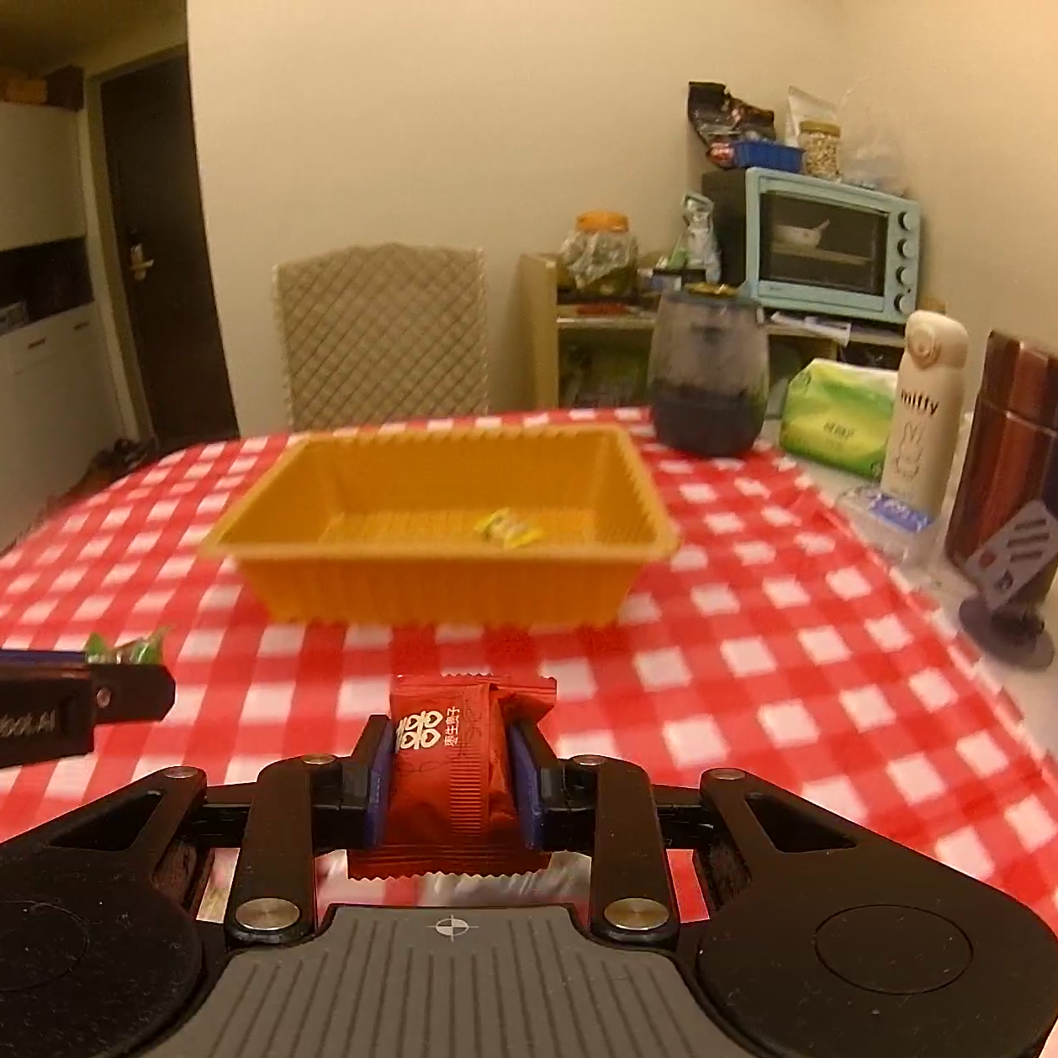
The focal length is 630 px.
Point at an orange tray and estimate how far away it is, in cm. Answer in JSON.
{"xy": [333, 548], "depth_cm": 33.7}
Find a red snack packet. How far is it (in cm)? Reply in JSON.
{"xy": [450, 810], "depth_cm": 11.3}
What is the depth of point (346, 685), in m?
0.344
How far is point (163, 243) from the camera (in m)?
2.618
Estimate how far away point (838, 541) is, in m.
0.418
